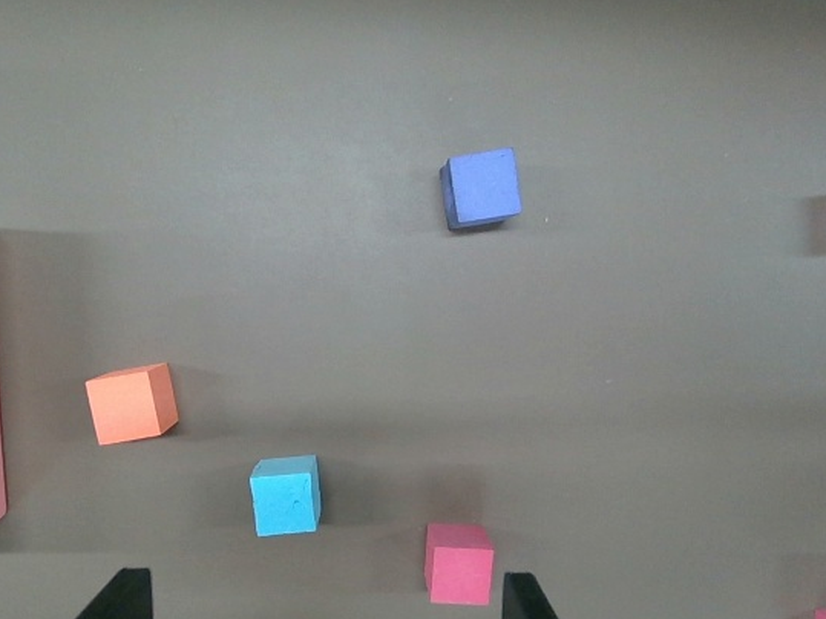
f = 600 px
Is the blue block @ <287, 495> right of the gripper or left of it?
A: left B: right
A
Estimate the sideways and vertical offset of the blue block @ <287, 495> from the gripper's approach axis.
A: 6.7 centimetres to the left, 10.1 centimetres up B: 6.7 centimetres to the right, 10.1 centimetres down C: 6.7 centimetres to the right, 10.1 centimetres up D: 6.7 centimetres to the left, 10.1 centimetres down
D
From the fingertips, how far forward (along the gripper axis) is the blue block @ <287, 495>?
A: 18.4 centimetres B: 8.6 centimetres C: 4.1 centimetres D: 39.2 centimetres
D
